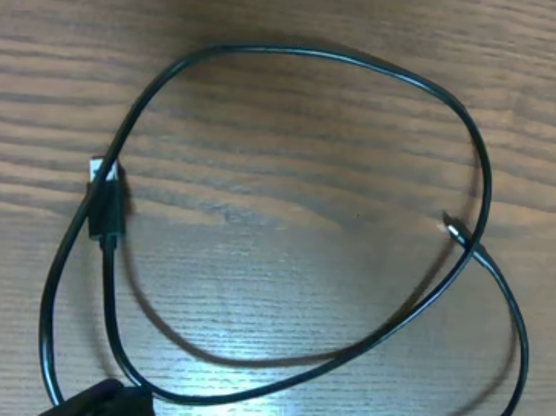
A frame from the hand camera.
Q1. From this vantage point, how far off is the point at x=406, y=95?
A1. 0.259 m.

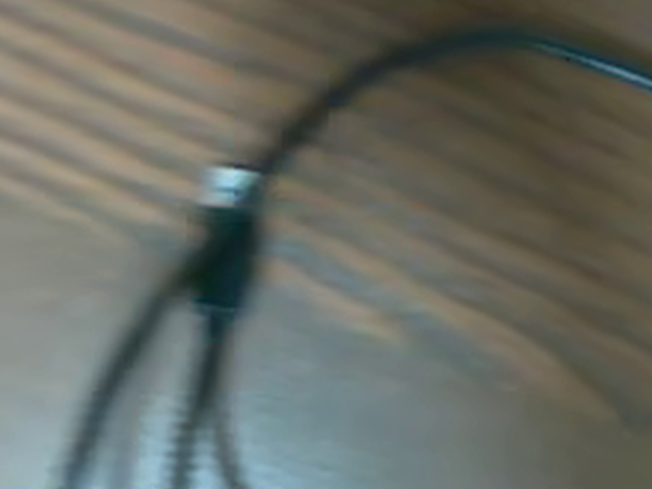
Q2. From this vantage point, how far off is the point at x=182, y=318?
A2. 0.260 m.

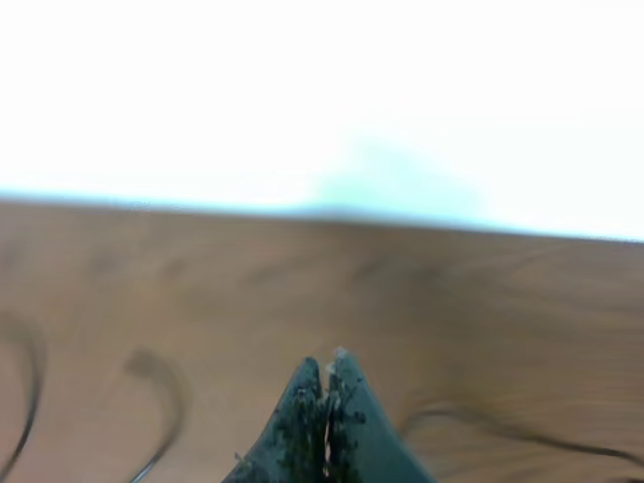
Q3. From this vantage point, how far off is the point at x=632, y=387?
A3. 0.515 m.

